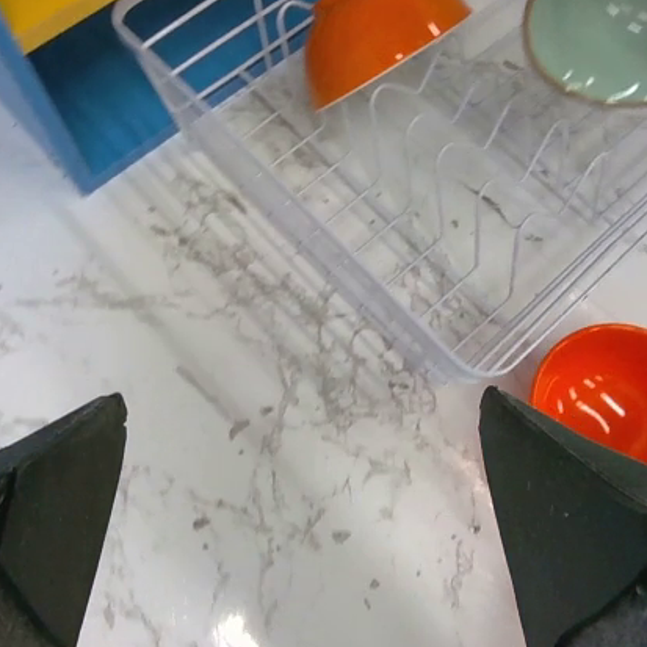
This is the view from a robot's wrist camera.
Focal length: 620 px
### Would tapping the white dish rack near column 464, row 198 from the right move it closer to the middle of the image?
Yes

### Stitching this image onto the left end of a panorama, would the lime green bowl near column 624, row 28 sit nearer the stitch line than the far edge?
Yes

